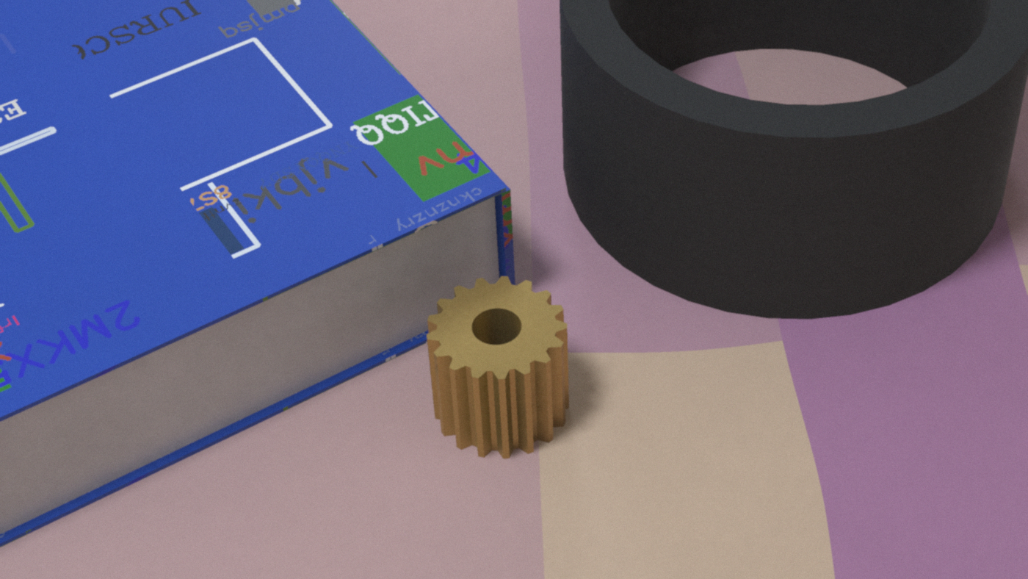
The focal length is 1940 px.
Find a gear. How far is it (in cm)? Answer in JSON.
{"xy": [498, 367], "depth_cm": 35.0}
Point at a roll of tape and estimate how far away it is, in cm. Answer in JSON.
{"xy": [791, 170], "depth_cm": 35.7}
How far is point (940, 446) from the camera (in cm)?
36.2
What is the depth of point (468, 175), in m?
0.372
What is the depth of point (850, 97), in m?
0.432
